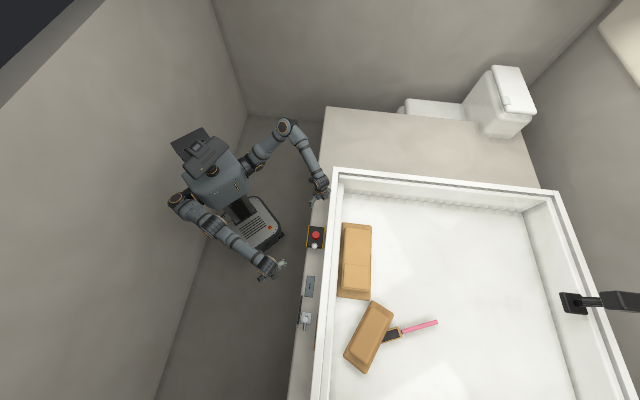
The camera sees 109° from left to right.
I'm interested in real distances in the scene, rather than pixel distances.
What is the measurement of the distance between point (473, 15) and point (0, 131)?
2.681 meters

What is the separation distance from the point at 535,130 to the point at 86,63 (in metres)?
3.130

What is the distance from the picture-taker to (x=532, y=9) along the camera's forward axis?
1656mm

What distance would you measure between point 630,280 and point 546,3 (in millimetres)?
1894

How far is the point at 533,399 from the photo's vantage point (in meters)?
1.155

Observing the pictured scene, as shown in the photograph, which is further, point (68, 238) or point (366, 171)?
point (366, 171)

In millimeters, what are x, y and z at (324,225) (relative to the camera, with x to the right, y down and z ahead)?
(30, 171, 1534)

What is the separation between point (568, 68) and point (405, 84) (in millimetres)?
1224

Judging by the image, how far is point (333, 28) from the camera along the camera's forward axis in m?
1.907

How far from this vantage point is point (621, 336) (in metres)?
1.339

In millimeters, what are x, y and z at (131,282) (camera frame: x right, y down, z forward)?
(-1115, 488, 1350)

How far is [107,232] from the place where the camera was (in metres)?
1.162

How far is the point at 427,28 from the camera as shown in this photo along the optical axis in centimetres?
183.4

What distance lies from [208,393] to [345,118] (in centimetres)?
239.3

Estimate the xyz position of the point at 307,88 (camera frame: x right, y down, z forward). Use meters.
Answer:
(-0.135, -1.200, 2.457)

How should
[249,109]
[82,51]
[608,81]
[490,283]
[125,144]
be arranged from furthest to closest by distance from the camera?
[249,109] → [608,81] → [490,283] → [125,144] → [82,51]

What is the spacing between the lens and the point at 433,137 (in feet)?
6.213

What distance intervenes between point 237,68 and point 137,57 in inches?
49.62

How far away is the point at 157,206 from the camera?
1.493m

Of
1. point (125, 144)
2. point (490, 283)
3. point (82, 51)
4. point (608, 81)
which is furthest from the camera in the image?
point (608, 81)

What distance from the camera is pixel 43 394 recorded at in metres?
0.955

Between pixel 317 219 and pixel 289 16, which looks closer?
pixel 317 219

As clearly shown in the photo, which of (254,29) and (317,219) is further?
(254,29)
